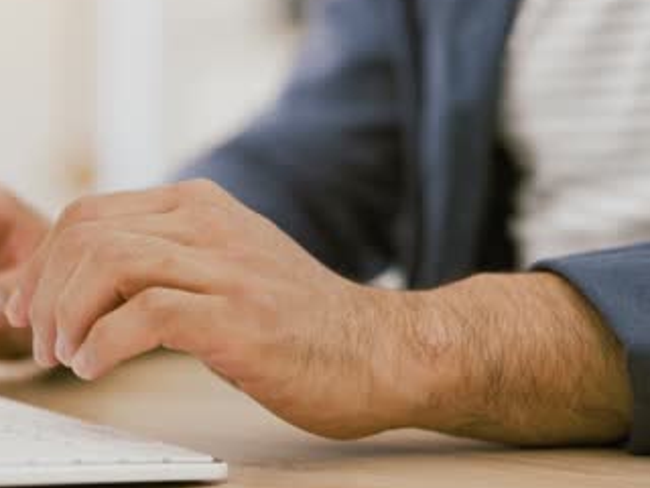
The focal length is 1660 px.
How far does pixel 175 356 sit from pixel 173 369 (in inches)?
2.4

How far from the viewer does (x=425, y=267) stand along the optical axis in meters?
1.27

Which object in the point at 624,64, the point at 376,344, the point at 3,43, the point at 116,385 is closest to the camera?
the point at 376,344

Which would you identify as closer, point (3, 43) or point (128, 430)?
point (128, 430)

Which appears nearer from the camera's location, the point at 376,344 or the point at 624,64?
the point at 376,344

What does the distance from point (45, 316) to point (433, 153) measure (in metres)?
0.60

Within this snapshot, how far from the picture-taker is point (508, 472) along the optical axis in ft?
2.19

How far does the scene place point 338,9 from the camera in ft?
4.52

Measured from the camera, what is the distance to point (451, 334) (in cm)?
67

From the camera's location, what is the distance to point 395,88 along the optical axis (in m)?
1.33

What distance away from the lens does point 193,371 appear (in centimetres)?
99

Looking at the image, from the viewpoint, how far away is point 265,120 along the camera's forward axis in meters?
1.30

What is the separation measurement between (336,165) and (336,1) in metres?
0.17

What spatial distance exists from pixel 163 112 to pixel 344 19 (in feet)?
10.7

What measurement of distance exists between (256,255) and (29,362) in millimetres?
399

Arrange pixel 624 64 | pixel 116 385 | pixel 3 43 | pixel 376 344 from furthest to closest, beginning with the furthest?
pixel 3 43 > pixel 624 64 > pixel 116 385 > pixel 376 344

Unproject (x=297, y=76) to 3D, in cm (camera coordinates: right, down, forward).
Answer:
(-2, -14, 136)

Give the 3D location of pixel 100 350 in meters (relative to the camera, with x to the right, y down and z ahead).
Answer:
(-0.09, 0.04, 0.64)

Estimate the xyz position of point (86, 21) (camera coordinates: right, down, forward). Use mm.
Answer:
(-633, -592, 4393)

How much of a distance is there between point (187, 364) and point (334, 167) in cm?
32

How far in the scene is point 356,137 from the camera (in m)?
1.31

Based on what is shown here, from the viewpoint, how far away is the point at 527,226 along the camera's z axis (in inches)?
49.1

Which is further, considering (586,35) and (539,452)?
(586,35)
